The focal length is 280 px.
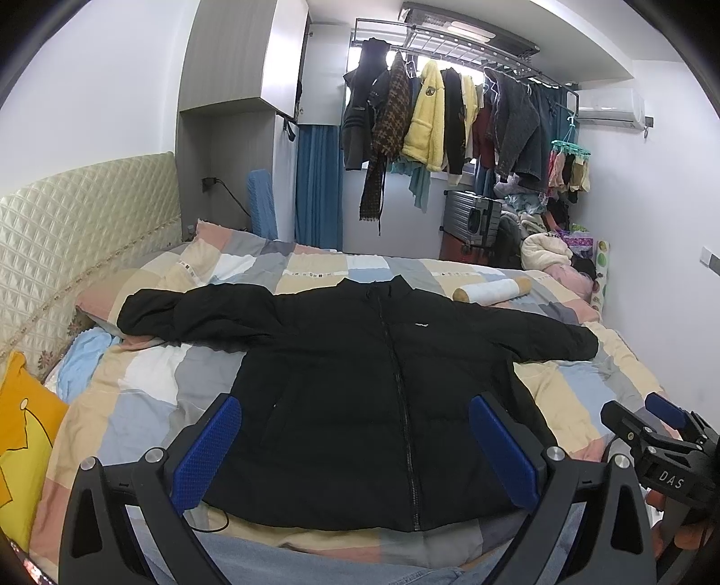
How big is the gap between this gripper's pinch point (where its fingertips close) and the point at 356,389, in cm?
34.4

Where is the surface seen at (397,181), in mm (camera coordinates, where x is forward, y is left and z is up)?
(2283, -369, 1202)

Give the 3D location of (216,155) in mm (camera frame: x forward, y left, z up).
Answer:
(1343, 861, 981)

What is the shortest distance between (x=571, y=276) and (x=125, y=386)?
7.537 feet

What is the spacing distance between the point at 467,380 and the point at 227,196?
1655mm

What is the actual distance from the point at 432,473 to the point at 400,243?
2.480 metres

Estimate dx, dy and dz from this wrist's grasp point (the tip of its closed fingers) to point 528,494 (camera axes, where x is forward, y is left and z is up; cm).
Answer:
(-7.5, -5.0, -1.7)

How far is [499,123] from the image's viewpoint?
1.298 metres

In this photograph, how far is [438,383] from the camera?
0.476 meters

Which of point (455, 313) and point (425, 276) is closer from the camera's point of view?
point (455, 313)

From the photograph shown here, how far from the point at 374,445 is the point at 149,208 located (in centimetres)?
122.3

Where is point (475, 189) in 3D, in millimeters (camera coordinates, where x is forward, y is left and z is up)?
(2189, -1087, 1145)

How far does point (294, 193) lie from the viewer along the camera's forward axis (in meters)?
2.109

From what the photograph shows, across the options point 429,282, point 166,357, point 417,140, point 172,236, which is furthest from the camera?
point 417,140

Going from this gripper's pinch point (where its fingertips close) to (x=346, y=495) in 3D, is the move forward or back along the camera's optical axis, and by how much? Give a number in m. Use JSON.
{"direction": "forward", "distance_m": 0.161}

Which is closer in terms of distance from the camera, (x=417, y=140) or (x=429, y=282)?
(x=429, y=282)

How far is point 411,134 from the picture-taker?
1.252 metres

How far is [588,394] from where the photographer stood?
1.662ft

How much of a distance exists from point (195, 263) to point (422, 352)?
0.806 m

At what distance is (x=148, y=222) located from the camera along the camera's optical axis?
889mm

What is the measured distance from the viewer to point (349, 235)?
254.1 cm

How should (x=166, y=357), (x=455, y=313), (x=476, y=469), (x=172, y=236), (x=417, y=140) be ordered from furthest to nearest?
1. (x=417, y=140)
2. (x=172, y=236)
3. (x=455, y=313)
4. (x=166, y=357)
5. (x=476, y=469)

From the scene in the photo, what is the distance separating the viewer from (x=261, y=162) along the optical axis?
139.0cm

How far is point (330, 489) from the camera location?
29.8cm

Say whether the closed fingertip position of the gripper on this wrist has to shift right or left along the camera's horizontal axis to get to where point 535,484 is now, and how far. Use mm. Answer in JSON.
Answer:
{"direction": "right", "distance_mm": 51}

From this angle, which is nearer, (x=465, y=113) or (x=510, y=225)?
(x=465, y=113)

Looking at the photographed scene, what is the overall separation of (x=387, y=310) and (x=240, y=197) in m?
1.302
